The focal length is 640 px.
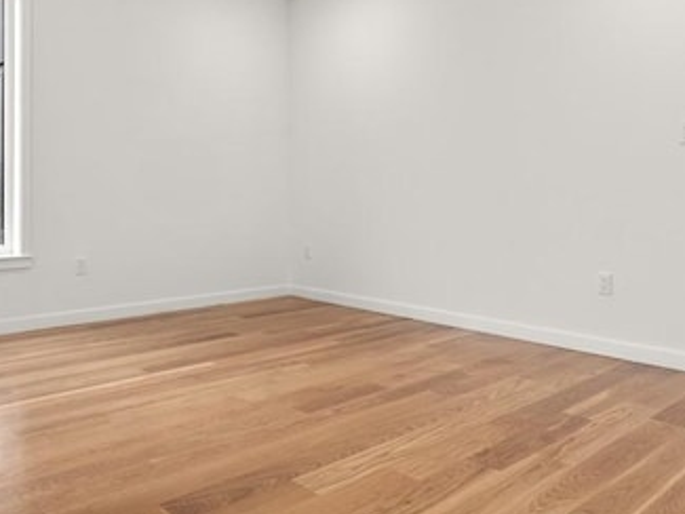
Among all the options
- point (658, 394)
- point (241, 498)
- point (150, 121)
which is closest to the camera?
point (241, 498)

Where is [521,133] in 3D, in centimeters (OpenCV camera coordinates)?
(111, -79, 415)

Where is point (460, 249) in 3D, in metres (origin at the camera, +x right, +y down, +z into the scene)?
(0.79, -0.07, 4.54)

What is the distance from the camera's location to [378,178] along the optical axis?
503 cm

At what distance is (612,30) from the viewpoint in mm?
3706

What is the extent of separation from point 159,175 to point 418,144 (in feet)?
6.51

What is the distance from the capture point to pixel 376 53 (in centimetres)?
493

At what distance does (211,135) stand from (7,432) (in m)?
3.21

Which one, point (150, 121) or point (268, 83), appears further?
point (268, 83)

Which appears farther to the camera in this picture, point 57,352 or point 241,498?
point 57,352

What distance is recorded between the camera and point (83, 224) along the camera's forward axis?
438 centimetres

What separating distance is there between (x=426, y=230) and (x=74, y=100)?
2690 millimetres

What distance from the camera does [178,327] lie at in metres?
4.40

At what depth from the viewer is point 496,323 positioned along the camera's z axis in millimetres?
4353

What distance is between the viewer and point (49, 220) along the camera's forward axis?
4.20 meters

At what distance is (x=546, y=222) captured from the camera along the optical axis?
13.4ft

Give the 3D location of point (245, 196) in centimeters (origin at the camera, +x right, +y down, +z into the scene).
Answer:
(-85, -53, 545)

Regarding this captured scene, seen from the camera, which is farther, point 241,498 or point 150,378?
point 150,378

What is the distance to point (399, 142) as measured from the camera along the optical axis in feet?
15.9

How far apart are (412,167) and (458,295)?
99 cm

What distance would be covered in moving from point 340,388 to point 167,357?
42.9 inches

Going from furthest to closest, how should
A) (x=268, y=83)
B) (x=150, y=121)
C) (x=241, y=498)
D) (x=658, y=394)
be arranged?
1. (x=268, y=83)
2. (x=150, y=121)
3. (x=658, y=394)
4. (x=241, y=498)

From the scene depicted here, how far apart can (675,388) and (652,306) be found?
547 millimetres
